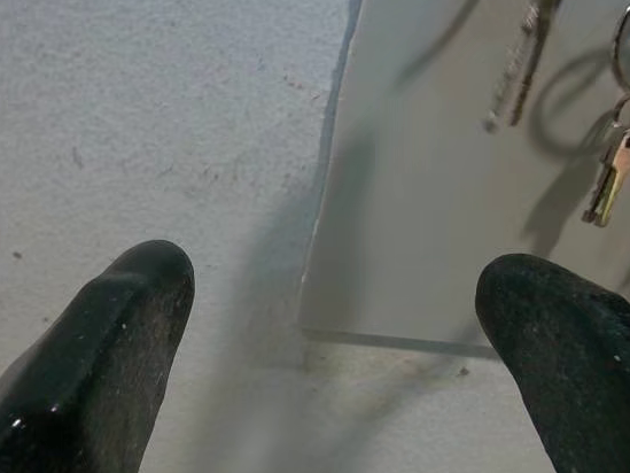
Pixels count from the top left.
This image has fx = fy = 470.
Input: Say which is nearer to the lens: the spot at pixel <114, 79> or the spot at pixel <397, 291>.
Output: It looks like the spot at pixel <114, 79> is nearer.
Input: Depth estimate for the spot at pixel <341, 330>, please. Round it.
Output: 9 inches.
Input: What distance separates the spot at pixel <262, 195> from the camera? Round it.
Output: Around 8 inches.
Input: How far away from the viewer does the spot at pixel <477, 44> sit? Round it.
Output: The depth is 7 inches.
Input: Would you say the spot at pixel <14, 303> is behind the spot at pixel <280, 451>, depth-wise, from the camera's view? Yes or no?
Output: No.
